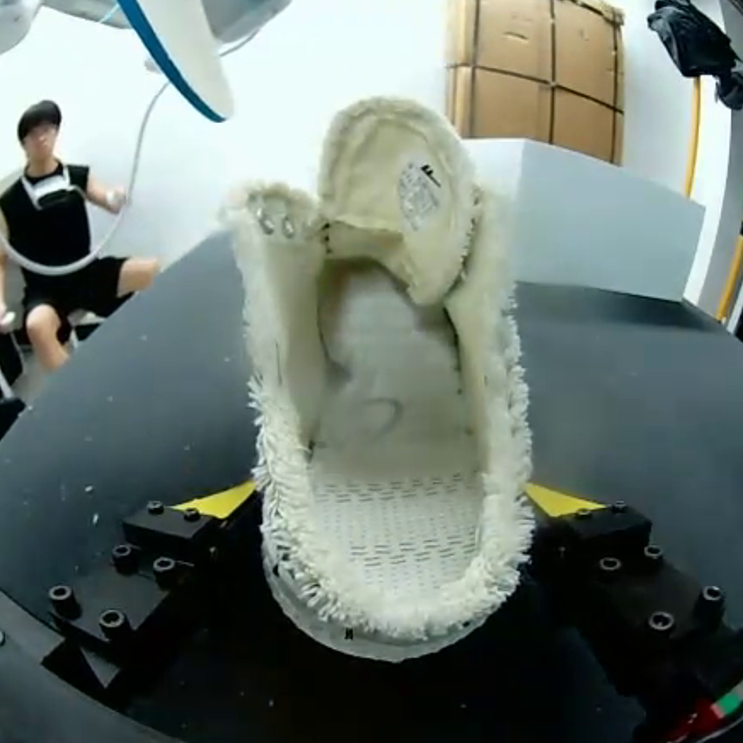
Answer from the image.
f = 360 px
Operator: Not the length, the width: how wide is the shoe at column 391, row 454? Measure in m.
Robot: 0.079 meters.
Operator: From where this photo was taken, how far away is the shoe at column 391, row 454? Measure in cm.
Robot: 12.1 centimeters.
